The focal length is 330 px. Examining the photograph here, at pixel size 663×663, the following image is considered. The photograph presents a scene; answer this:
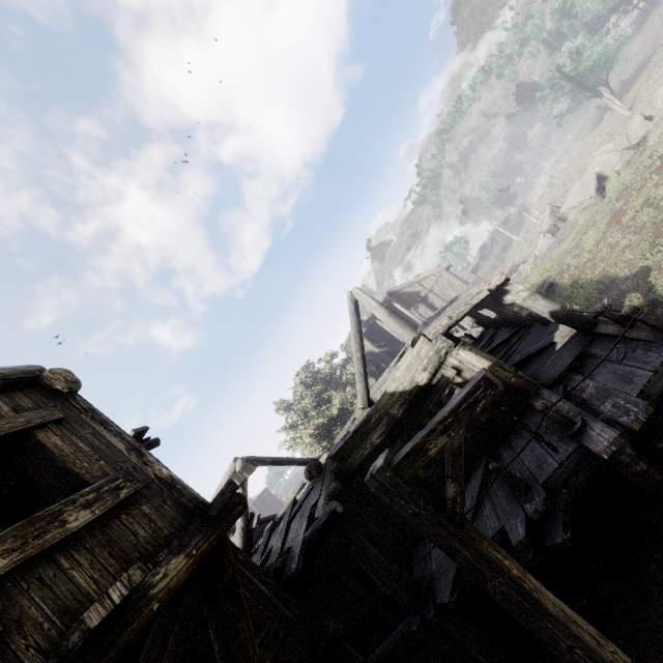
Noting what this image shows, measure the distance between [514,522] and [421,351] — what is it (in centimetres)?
419

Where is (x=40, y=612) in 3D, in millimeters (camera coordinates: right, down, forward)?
(-2084, 2017, 2377)

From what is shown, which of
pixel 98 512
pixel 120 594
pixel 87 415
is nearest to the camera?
pixel 120 594

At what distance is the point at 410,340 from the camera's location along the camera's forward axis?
895cm

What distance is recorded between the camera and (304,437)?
24.7 meters

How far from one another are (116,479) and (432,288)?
31.3m

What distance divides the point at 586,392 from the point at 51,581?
8666 millimetres

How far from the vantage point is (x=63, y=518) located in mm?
2883

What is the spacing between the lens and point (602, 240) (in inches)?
584

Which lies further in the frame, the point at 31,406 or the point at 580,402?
the point at 580,402

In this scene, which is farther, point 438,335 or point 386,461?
point 438,335

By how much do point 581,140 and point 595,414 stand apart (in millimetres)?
65704

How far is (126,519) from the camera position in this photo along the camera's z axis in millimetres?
3285

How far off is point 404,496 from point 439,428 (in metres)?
0.76

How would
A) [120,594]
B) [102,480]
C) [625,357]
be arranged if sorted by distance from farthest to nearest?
[625,357] → [102,480] → [120,594]

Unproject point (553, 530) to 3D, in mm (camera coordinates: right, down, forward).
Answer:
(3765, 3379, 5617)

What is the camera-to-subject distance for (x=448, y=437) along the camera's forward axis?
2887mm

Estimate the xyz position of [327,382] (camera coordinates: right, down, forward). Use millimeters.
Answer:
(-298, 4220, 27281)

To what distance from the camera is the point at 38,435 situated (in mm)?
3459

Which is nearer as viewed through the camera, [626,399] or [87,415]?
[87,415]

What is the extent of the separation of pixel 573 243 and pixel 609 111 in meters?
41.4

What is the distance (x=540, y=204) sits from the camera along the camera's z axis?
172 feet

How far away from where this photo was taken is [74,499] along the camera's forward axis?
10.0ft
